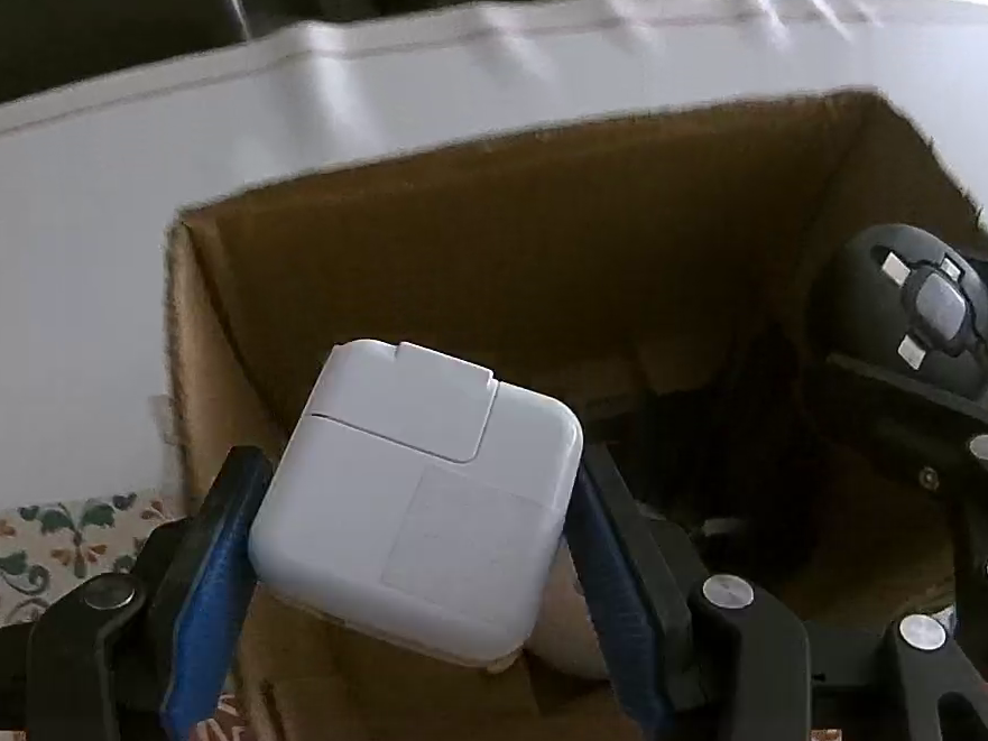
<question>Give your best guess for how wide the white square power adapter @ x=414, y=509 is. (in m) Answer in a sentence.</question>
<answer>Measured across, the white square power adapter @ x=414, y=509 comes to 0.04 meters.</answer>
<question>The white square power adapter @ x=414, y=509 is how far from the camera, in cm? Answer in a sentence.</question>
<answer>In this image, the depth of the white square power adapter @ x=414, y=509 is roughly 9 centimeters.</answer>
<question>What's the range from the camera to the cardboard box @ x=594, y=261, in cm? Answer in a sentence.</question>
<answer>The cardboard box @ x=594, y=261 has a depth from the camera of 23 centimeters.</answer>
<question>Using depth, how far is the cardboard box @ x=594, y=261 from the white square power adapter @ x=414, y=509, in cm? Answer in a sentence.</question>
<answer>The distance of the cardboard box @ x=594, y=261 from the white square power adapter @ x=414, y=509 is about 16 centimeters.</answer>
